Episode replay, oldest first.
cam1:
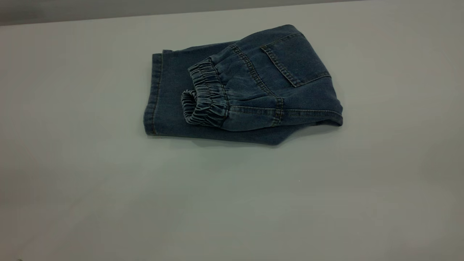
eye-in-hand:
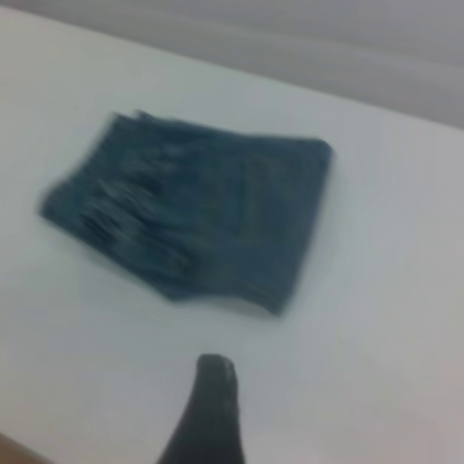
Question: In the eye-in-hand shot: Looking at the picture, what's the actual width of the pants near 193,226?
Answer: 0.29 metres

